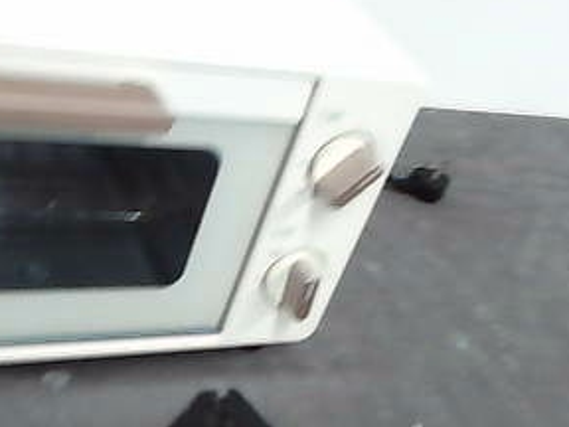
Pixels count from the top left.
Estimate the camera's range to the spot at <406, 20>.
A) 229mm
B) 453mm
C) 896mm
C) 896mm
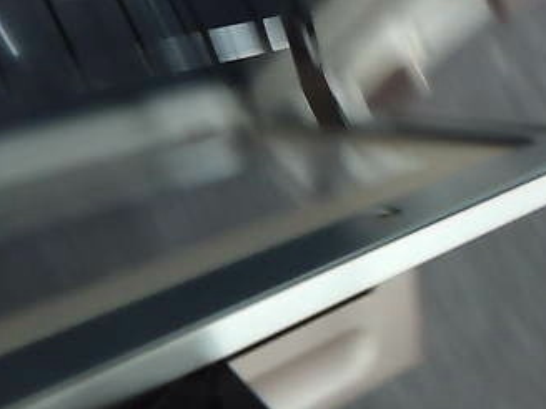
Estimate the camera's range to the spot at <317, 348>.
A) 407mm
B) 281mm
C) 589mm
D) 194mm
D) 194mm
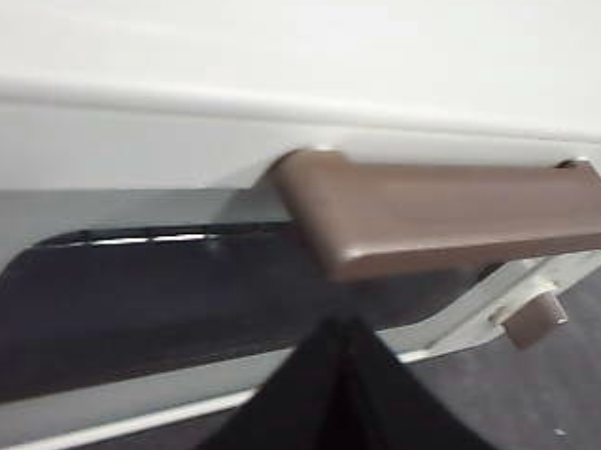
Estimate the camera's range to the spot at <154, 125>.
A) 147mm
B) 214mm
A) 147mm
